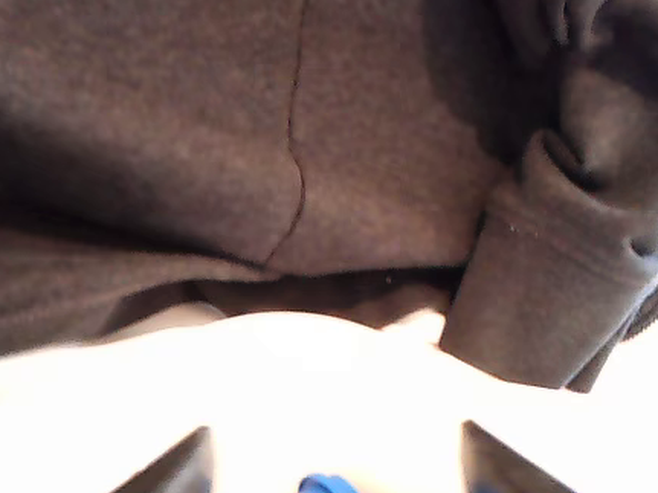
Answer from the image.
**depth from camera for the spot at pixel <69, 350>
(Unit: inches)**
That's 9.7 in.

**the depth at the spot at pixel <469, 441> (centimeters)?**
I'd estimate 12.1 cm.

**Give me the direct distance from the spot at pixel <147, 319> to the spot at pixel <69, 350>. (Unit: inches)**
It's about 1.4 in.

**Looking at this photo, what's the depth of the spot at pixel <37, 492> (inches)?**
Approximately 7.7 in.

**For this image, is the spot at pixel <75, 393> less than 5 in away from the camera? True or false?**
False.

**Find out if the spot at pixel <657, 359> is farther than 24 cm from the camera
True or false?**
True.

